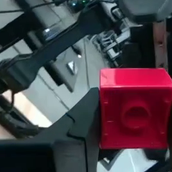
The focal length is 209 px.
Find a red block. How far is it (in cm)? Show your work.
Location: (137, 109)
Edges: (137, 68), (137, 147)
Apparent size = 147 − 68 = 79 px
True size ≈ 3.6 cm
Depth = focal length × true size ÷ apparent size = 209 × 3.6 ÷ 79 = 9.5 cm
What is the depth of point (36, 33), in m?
0.911
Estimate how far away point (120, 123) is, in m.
0.091
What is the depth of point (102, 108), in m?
0.089
